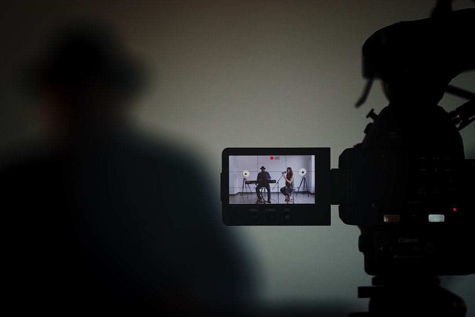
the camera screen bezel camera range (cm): 38
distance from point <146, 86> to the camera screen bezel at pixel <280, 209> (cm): 30
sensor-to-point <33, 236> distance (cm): 54
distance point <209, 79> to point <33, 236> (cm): 35
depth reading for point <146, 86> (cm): 55
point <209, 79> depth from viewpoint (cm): 54
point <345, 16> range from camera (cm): 54
